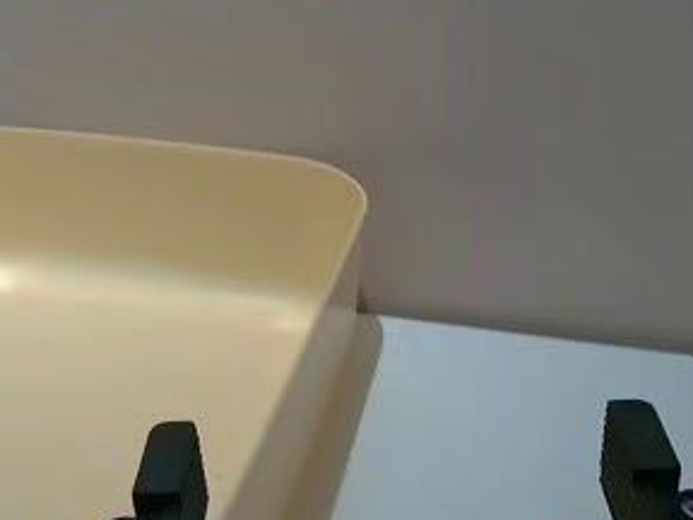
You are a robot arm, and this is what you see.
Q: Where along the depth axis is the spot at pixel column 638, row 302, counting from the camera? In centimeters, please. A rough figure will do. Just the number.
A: 46
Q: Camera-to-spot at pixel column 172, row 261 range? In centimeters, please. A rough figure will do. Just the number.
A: 49
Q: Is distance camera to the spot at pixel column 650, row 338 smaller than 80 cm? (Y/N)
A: Y.
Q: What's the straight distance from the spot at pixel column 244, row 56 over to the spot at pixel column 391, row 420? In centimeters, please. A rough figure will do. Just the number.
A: 18
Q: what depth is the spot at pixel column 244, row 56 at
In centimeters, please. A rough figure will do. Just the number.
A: 44
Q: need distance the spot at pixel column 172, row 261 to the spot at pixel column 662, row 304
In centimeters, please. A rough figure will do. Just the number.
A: 25
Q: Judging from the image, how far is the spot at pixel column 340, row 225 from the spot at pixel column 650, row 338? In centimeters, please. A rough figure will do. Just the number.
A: 17
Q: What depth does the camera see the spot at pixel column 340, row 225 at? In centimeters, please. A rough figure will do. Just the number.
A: 45
